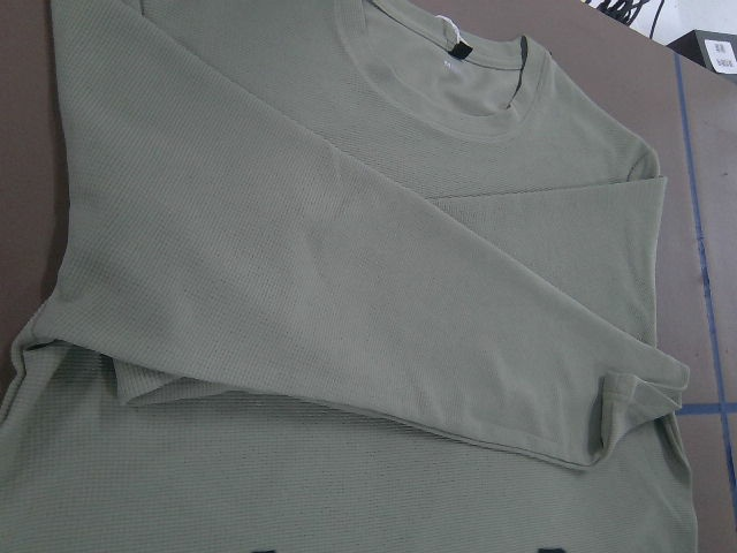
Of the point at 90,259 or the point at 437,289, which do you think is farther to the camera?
the point at 437,289

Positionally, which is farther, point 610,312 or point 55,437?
point 610,312

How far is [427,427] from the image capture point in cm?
34.5

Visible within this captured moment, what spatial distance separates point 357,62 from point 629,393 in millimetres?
326

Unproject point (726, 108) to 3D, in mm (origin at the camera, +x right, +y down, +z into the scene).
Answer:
(443, -212, 661)

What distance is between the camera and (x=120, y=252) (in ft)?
0.904

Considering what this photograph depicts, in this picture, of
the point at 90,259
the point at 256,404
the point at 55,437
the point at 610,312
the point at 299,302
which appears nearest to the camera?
the point at 55,437

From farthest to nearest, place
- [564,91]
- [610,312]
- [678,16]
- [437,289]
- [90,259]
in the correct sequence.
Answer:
[678,16]
[564,91]
[610,312]
[437,289]
[90,259]

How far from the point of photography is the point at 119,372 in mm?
260

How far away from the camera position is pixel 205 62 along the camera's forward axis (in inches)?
12.67

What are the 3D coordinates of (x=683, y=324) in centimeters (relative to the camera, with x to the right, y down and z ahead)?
(30.9, 4.4, 52.6)

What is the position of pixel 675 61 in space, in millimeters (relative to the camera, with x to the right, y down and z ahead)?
(354, -252, 617)

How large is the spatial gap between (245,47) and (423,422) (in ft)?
0.859

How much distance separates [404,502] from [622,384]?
20.9 cm

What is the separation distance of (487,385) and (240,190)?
0.213 metres

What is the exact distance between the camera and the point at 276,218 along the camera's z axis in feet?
1.062

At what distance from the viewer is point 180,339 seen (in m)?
0.277

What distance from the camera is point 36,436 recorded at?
0.799 feet

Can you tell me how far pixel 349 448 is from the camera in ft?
1.050

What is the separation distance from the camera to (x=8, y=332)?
248 millimetres

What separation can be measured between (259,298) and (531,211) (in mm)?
245

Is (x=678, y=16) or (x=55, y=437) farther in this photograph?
(x=678, y=16)

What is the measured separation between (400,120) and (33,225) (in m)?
0.243
